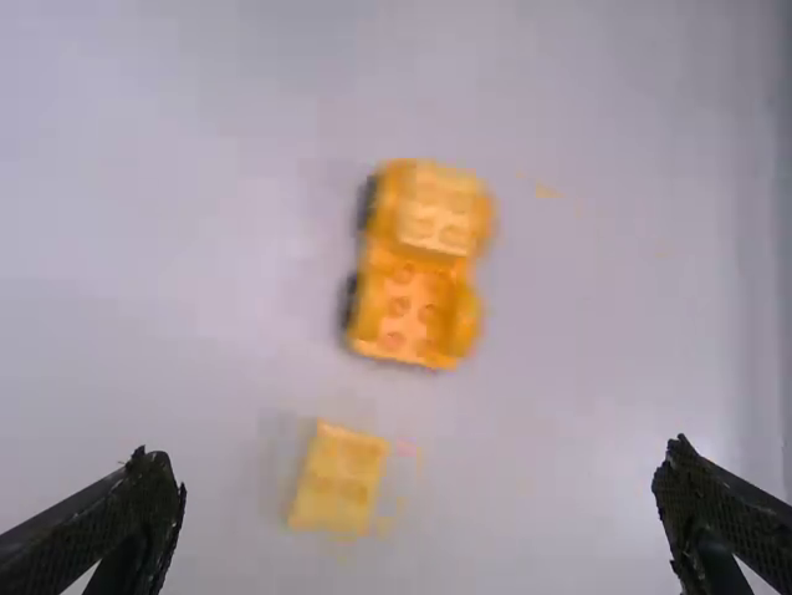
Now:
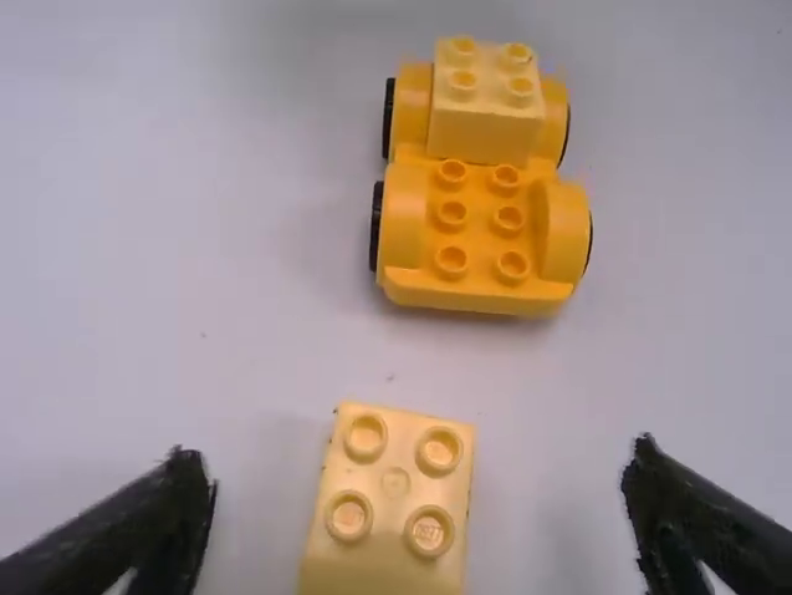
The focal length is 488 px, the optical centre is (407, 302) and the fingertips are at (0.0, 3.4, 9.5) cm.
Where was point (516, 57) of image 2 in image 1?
[461, 206]
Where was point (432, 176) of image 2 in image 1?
[391, 273]
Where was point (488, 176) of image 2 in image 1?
[427, 275]
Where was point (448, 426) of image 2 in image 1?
[373, 443]
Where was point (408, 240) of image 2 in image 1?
[370, 330]
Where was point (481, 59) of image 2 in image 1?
[439, 201]
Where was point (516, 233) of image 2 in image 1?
[436, 323]
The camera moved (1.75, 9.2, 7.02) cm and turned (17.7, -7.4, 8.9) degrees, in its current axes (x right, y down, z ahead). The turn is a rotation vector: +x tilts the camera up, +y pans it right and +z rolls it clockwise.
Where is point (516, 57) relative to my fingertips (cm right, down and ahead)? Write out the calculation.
Match in image 1: (461, 206)
Lens distortion: small
Without the rotation = (461, 206) rotated by (-17.7, 7.4, -8.9) degrees = (521, 345)
Disparity in y = 345 - 57 = 288 px
Pixels from centre = 345 - 302 = 43 px
Depth = (focal length * move down - pixels from centre * move ahead) / disparity = (488 * 9.2 - 43 * 7.02) / 288 = (4489.6 - 301.86) / 288 = 4187.74 / 288 = 14.5 cm
Right of the camera = (x - centre x) * depth / focal length = (516 - 407) * 14.5 / 488 = 3.2 cm
Down from the camera = (y - centre y) * depth / focal length = (57 - 302) * 14.5 / 488 = -7.3 cm
From the fingertips = (right, down, depth) - fingertips = (3.2, -7.3, 14.5) - (0.0, 3.4, 9.5) = (3.2, -10.7, 5.0) cm
Between the fingers? no
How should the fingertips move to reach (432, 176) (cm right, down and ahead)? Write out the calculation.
Match in image 1: (391, 273)
Lens distortion: small
Without the rotation = (391, 273) rotated by (-17.7, 7.4, -8.9) degrees = (463, 424)
Disparity in y = 424 - 176 = 248 px
Pixels from centre = 424 - 302 = 122 px
Depth = (focal length * move down - pixels from centre * move ahead) / disparity = (488 * 9.2 - 122 * 7.02) / 248 = (4489.6 - 856.44) / 248 = 3633.16 / 248 = 14.6 cm
Right of the camera = (x - centre x) * depth / focal length = (432 - 407) * 14.6 / 488 = 0.7 cm
Down from the camera = (y - centre y) * depth / focal length = (176 - 302) * 14.6 / 488 = -3.8 cm
From the fingertips = (right, down, depth) - fingertips = (0.7, -3.8, 14.6) - (0.0, 3.4, 9.5) = (0.7, -7.2, 5.1) cm
Between the fingers? no
